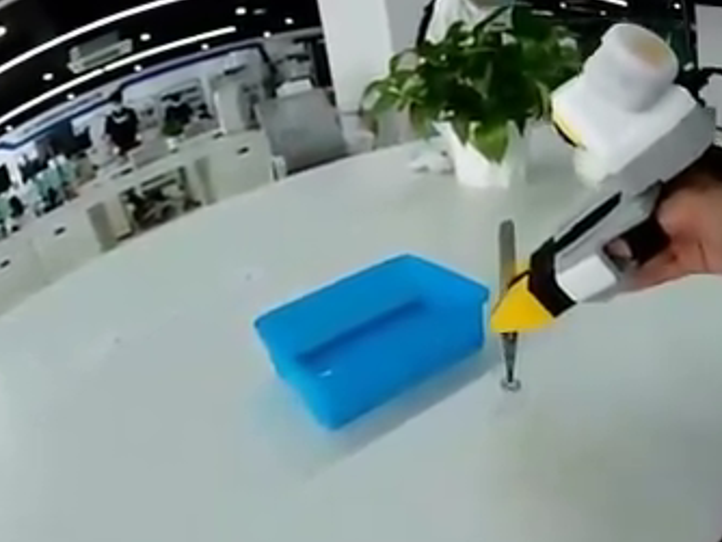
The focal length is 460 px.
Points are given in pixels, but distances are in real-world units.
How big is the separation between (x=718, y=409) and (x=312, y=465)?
31.1 cm

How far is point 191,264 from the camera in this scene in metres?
0.730

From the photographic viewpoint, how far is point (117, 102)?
14.781ft

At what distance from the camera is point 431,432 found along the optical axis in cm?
30.3

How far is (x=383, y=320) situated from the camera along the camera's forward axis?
1.453ft

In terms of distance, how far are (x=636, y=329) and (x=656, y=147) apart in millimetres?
239

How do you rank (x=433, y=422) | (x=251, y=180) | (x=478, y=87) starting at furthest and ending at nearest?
(x=251, y=180)
(x=478, y=87)
(x=433, y=422)

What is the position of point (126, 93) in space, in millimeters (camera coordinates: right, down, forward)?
(-2662, -2168, 4502)

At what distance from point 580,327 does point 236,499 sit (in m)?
0.324

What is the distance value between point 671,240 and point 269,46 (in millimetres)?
5733

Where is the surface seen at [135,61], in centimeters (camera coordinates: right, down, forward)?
(-255.9, -253.6, 441.0)

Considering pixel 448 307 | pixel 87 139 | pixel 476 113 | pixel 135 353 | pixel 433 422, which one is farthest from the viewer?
pixel 87 139

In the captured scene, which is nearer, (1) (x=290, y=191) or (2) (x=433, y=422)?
(2) (x=433, y=422)

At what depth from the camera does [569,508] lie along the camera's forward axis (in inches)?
8.71

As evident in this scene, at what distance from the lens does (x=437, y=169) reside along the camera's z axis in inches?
37.57

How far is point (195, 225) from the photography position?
3.107 feet

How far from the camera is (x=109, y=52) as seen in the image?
13.174 feet

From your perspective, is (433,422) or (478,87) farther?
(478,87)

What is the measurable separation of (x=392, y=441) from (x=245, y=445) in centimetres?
11.7

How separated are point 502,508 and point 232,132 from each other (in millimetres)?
3135

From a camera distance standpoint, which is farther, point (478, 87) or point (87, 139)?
point (87, 139)

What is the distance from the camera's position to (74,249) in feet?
7.059

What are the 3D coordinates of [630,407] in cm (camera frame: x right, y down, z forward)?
(19.7, 9.1, 28.1)
